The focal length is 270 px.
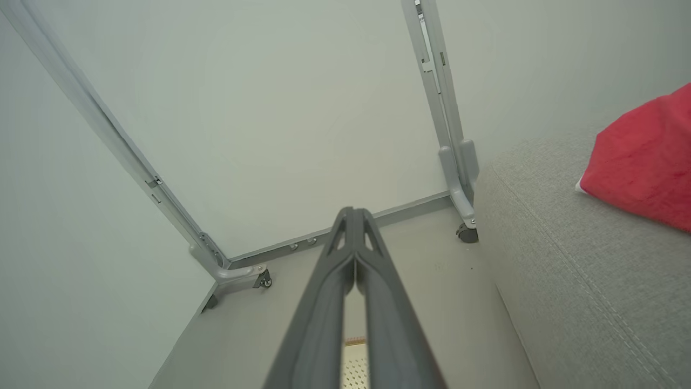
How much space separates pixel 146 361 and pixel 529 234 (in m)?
0.935

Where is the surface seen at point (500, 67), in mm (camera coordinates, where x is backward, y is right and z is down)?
(-710, 430, -348)

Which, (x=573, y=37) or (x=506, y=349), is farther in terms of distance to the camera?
(x=573, y=37)

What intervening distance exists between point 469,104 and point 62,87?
3.751 feet

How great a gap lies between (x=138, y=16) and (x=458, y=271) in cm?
111.9

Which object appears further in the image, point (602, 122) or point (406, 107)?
point (406, 107)

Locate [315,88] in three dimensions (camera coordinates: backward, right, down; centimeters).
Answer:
(-77.5, -8.4, -31.3)

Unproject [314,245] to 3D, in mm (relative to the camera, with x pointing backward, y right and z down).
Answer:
(-1090, -120, 211)

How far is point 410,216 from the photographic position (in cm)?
97.0

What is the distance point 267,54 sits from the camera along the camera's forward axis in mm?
738

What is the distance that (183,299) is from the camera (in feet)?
2.774

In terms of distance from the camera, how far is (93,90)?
31.18 inches

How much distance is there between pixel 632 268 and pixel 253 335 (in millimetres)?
878

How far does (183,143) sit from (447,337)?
0.957m

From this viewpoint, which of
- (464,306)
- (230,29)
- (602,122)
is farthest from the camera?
(230,29)

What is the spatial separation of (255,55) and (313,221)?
0.579 metres

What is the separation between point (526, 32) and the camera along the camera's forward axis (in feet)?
2.181

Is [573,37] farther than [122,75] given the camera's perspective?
No

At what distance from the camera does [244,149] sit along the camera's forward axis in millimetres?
879

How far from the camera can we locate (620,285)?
21.5cm

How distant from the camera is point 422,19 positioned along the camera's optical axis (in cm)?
68.3

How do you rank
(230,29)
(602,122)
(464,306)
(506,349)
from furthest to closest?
1. (230,29)
2. (464,306)
3. (506,349)
4. (602,122)

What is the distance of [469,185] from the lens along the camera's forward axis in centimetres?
85.0
